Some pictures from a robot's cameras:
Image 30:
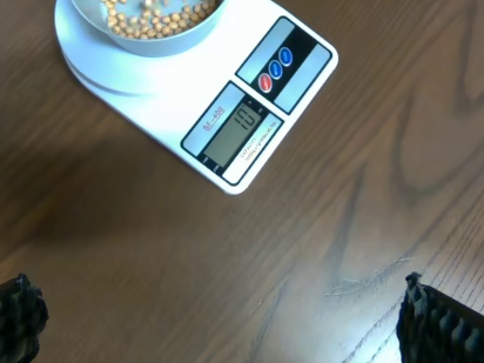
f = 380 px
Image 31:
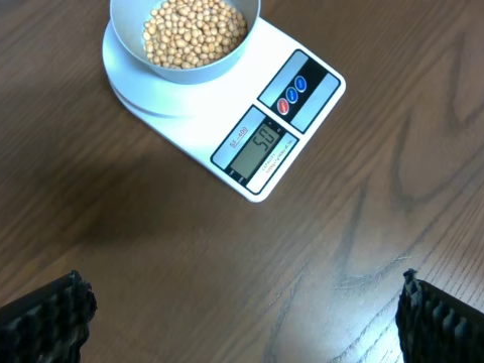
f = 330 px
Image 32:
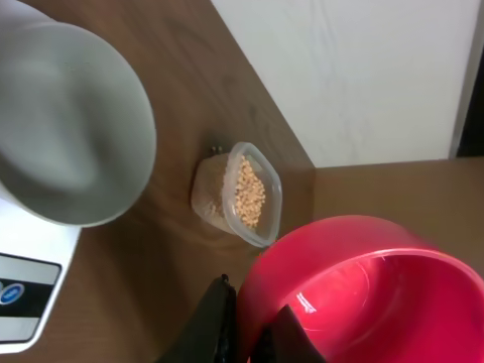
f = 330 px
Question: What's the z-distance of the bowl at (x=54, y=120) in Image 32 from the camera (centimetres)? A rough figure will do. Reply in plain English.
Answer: Roughly 23 cm.

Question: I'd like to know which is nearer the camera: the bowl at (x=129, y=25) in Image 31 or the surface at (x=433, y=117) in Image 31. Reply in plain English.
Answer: Closer: the bowl at (x=129, y=25) in Image 31

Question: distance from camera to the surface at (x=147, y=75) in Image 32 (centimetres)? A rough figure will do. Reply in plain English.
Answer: Maybe 37 cm.

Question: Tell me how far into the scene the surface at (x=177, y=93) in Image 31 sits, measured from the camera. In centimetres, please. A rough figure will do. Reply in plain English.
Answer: It's about 29 cm away.

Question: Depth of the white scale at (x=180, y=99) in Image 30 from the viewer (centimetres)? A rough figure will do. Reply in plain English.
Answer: 30 cm, roughly.

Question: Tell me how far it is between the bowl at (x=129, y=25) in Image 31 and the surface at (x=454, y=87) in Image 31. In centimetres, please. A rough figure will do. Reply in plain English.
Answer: approx 32 cm

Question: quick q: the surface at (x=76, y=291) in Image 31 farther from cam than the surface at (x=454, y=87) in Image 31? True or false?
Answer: False

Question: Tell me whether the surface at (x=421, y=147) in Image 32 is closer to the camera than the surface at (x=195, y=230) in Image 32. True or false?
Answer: False

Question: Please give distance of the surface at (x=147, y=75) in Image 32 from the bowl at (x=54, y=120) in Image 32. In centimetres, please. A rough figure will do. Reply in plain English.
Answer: Somewhere around 16 cm.

